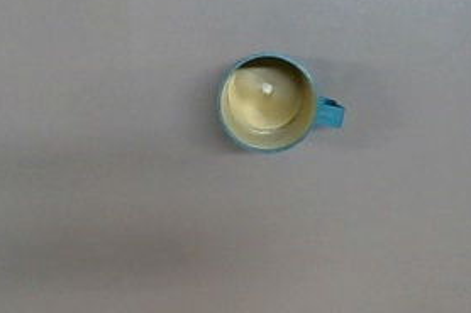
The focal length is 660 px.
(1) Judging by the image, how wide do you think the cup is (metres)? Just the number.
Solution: 0.092
